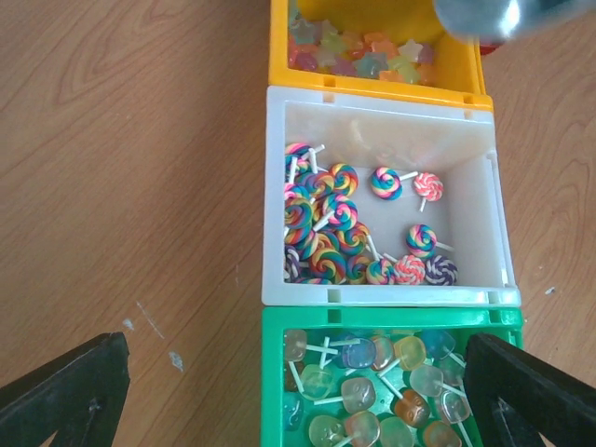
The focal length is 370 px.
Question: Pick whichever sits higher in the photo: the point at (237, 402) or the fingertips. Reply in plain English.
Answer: The fingertips are higher in the photo.

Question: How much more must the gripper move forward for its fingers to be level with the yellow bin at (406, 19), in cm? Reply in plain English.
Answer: The approach-axis offset between the TCP and the yellow bin at (406, 19) is 26.8 centimeters.

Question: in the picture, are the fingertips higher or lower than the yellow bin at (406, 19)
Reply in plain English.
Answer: The fingertips are lower in the picture.

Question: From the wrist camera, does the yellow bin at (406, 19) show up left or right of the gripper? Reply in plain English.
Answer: Compared with the jaws, the yellow bin at (406, 19) is off to the right.

